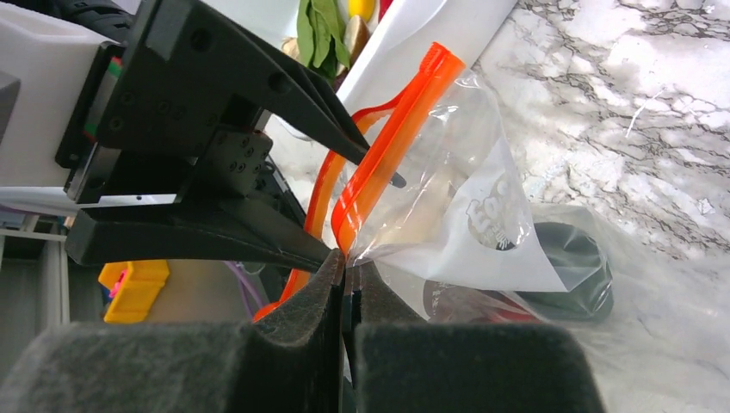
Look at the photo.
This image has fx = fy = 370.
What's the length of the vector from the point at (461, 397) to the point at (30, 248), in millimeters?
3087 millimeters
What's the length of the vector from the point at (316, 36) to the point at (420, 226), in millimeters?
422 millimeters
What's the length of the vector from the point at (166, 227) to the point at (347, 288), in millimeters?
92 millimeters
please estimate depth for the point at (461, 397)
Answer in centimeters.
3.0 centimeters
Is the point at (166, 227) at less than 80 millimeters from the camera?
no
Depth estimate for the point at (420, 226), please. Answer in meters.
0.139 meters
